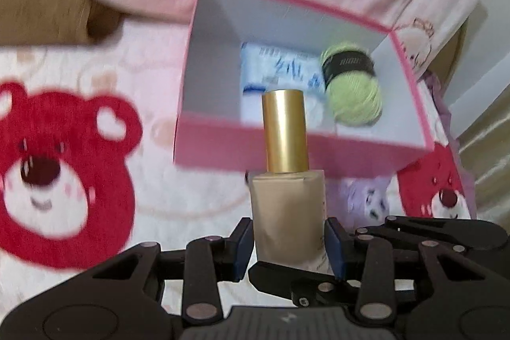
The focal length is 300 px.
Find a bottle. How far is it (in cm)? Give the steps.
Location: (288, 217)
Edges: (249, 182), (324, 180)
Apparent size = sqrt((324 - 249)^2 + (182 - 180)^2) = 75 px
Physical size: about 3.9 cm
Distance = focal length * physical size / apparent size = 300 * 3.9 / 75 = 15.6 cm
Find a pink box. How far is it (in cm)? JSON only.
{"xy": [350, 156], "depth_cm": 30.7}
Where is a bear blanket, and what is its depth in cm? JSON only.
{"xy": [54, 189], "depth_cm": 23.3}
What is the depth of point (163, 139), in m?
0.31
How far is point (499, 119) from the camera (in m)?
0.61
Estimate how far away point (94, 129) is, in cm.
27.7
